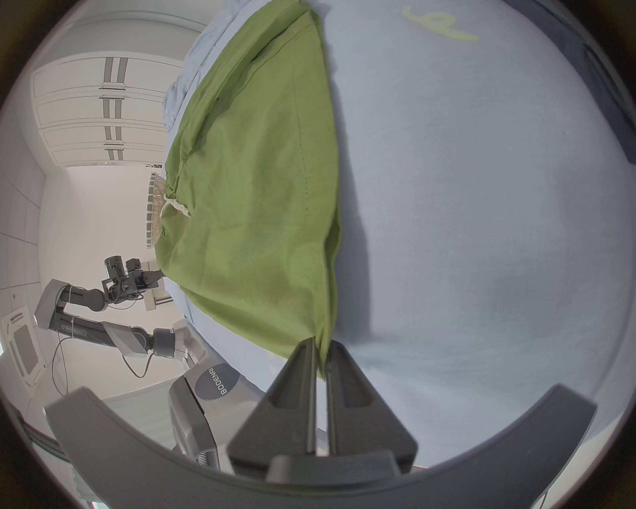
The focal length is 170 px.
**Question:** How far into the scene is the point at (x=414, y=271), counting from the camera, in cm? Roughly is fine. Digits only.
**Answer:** 7

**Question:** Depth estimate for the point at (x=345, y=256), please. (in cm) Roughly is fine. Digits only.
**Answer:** 9

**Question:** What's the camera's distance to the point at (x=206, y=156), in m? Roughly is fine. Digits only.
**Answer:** 0.16

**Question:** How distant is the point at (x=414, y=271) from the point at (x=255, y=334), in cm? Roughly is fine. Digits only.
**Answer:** 12

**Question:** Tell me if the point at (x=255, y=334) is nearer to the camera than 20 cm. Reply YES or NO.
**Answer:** YES

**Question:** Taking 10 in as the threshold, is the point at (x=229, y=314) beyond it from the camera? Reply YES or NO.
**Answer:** NO

